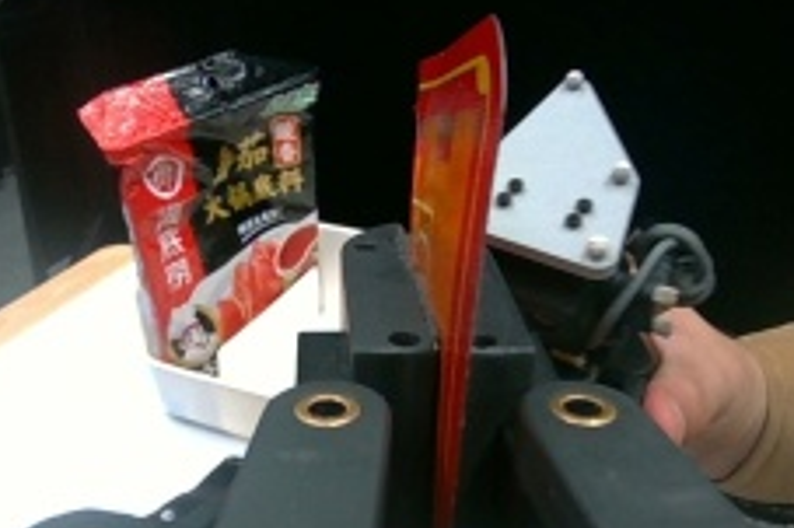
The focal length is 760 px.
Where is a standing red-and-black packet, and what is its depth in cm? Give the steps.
Pixel: (204, 197)
Edges: (189, 65), (262, 310)
Size in pixels = sqrt((262 - 189)**2 + (310 - 65)**2) = 256 px
True size ~ 15.8 cm
Depth = focal length * true size / size in pixels = 760 * 15.8 / 256 = 46.9 cm
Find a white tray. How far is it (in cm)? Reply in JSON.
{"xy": [222, 400], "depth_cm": 46.0}
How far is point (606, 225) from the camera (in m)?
0.22
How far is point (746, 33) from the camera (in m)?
0.80
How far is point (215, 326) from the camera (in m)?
0.48
